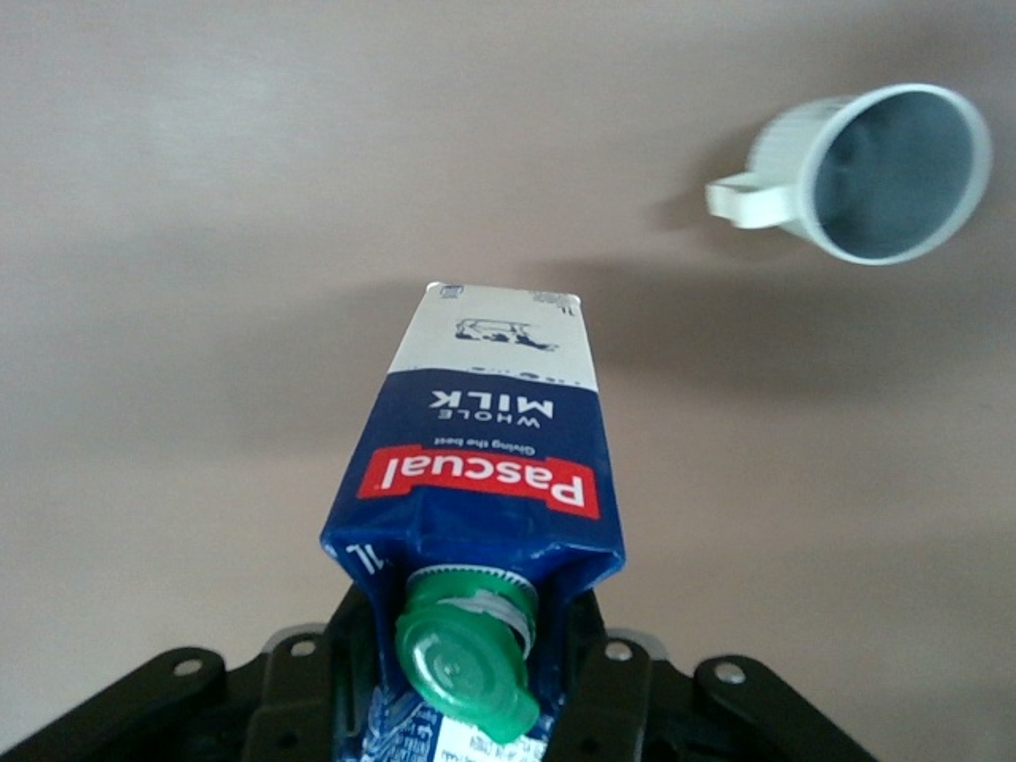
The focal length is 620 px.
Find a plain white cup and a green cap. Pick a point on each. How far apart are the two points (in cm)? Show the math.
Plain white cup: pixel (873, 175), depth ≈ 36.6 cm
Green cap: pixel (464, 615), depth ≈ 12.8 cm
Offset across the image ≈ 28.6 cm
Depth offset = 36.6 - 12.8 = 23.8 cm
Total distance = sqrt(offset across the image^2 + depth offset^2) = sqrt(28.6^2 + 23.8^2) = 37.2 cm
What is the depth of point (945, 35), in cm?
34.9
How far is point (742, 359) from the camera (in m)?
0.429
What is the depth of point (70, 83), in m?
0.378
